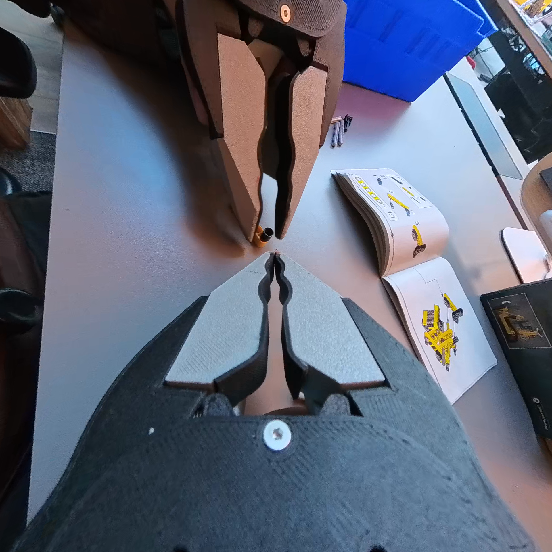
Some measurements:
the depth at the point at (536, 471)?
8.2 in.
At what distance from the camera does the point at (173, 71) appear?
7.8 in.
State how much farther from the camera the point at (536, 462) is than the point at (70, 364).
3.9 in.
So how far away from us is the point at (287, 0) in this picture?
4.3 in.
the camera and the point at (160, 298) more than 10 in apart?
No.
